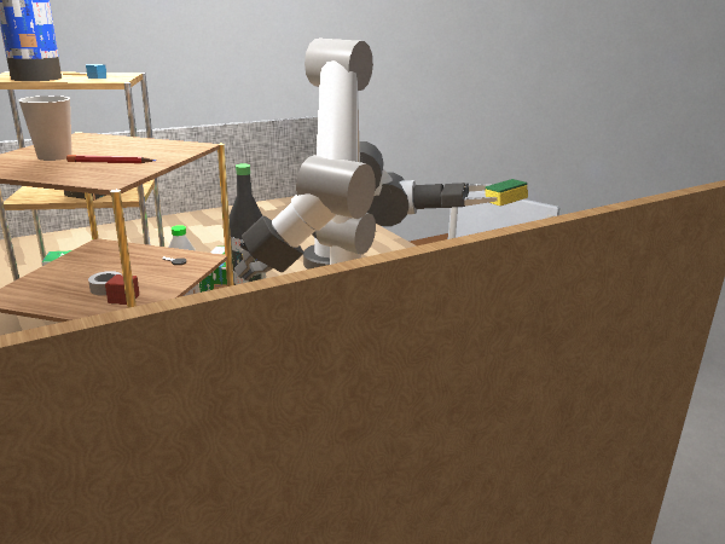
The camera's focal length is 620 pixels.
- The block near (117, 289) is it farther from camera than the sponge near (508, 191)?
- Nope
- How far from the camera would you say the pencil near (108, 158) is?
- 35.3 in
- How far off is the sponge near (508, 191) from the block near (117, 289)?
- 35.9 in
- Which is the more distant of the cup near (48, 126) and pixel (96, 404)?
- The cup near (48, 126)
